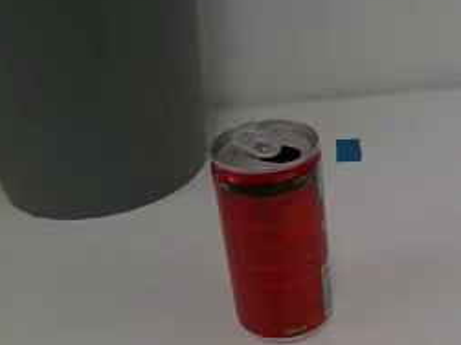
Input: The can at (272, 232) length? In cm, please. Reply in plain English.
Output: Around 11 cm, longest side.
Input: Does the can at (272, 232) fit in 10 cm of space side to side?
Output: yes
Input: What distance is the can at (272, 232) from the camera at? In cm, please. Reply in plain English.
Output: 33 cm.
